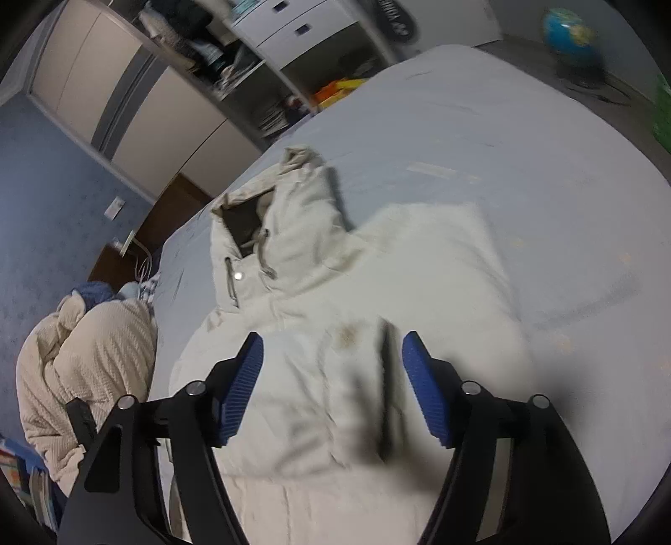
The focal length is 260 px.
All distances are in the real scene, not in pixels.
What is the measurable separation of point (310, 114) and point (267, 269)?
57.62 inches

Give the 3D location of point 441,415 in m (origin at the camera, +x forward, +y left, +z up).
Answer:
(0.069, -0.034, -0.045)

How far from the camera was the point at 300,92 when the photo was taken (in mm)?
1192

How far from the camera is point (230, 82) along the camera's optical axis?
1103mm

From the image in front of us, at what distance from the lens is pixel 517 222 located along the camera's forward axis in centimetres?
22.2

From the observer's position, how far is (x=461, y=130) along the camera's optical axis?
1.097 feet

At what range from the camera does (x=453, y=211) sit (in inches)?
9.75

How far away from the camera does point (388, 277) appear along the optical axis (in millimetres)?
259

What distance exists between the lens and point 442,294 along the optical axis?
200 millimetres

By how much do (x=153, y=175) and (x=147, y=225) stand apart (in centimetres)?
56.3

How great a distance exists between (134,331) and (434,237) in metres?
0.926

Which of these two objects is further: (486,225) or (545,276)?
(486,225)

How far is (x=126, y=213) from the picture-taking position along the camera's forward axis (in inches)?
52.93

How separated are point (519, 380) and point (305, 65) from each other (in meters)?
1.993

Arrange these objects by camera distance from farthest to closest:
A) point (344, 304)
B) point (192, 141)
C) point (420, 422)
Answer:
point (192, 141) > point (344, 304) > point (420, 422)

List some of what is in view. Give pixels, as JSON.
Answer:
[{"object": "jacket", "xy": [357, 315]}]

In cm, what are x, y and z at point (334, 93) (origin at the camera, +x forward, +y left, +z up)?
(128.8, 0.8, 109.1)

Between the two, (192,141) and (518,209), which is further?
(192,141)
